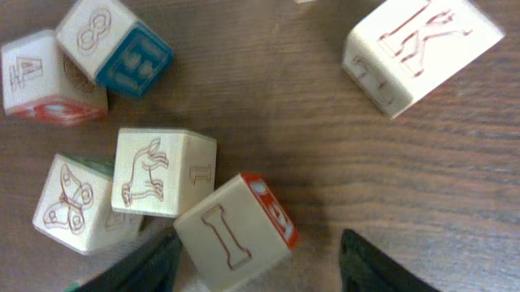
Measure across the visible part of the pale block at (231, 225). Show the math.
Physical span ≈ 3.0 cm
Edges: (211, 196), (262, 272)
Apparent span = √((262 − 211)² + (272 − 196)²) = 92 px
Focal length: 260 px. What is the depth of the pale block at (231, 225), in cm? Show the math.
Depth = focal length × physical span / apparent span = 260 × 3.0 / 92 = 8.5 cm
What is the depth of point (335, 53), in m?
0.117
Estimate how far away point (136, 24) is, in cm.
10.8
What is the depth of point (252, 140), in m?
0.121
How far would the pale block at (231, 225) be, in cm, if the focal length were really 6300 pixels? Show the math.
Depth = focal length × physical span / apparent span = 6300 × 3.0 / 92 = 205.4 cm
